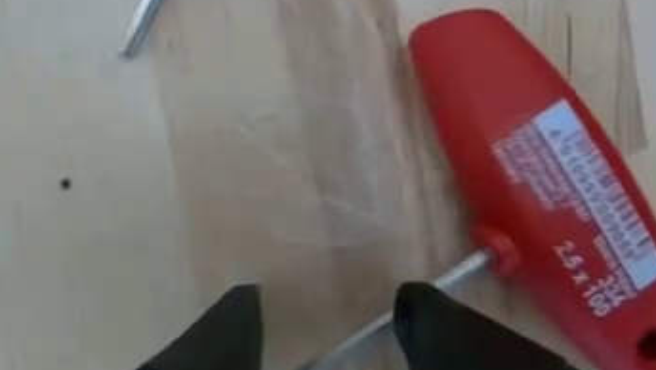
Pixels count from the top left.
What is the fingertip distance to the red-handled hex key near (x=557, y=208)? (Unit: inches)
=> Estimated at 1.6 inches.
